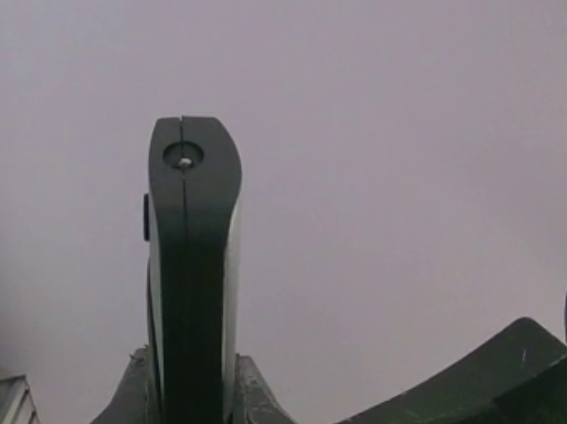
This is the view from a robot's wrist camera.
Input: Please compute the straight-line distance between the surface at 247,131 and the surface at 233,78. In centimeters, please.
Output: The distance is about 5.8 cm.
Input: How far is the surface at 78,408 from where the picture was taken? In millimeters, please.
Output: 745 mm or so.
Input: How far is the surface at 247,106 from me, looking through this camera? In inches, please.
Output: About 28.0 in from the camera.
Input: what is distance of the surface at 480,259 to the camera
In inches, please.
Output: Depth: 31.5 in.
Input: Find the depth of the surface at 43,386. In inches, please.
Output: 28.7 in.
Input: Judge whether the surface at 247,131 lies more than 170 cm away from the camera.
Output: Nope
